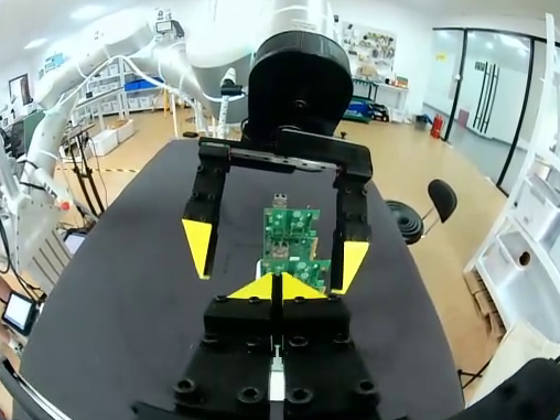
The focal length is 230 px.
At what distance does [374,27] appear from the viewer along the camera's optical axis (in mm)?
3035

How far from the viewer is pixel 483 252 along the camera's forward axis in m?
1.075

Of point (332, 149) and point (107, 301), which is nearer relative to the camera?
point (332, 149)

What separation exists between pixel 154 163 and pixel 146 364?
57.9 cm

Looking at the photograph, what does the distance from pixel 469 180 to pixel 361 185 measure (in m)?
3.172

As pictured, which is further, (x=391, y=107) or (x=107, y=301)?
(x=391, y=107)

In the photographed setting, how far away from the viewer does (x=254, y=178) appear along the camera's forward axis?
60.0cm

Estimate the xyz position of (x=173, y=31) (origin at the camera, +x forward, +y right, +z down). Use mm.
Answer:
(2765, -1848, -2956)

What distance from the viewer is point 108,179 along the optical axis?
193.6cm

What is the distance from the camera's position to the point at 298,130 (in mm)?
170

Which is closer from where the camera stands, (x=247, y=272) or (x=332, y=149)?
(x=332, y=149)

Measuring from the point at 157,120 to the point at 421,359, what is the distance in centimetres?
420.1

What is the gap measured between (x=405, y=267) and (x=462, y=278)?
1360 millimetres

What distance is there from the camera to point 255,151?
176 mm

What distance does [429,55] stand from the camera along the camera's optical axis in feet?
10.439

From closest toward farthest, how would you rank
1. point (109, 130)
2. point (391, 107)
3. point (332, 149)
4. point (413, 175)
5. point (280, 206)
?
point (332, 149) < point (280, 206) < point (413, 175) < point (109, 130) < point (391, 107)

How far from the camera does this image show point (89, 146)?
2202mm

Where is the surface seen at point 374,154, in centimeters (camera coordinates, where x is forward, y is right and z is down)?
(262.2, 114.5, -66.0)

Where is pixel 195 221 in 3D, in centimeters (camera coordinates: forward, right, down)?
(14.7, -5.5, 0.8)

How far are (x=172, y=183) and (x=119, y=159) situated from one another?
242.0 cm

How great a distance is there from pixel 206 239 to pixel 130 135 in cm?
356.9

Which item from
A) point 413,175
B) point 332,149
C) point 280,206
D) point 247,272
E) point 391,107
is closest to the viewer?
point 332,149

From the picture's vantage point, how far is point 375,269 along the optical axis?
375 millimetres
